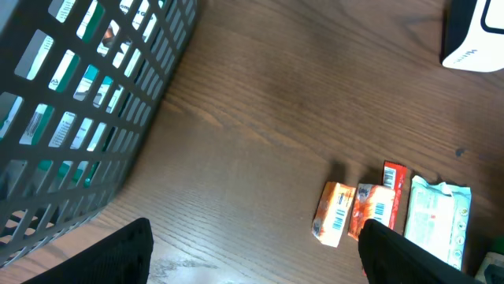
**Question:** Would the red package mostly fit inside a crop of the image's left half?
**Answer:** no

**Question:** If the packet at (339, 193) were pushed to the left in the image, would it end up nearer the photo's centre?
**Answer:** yes

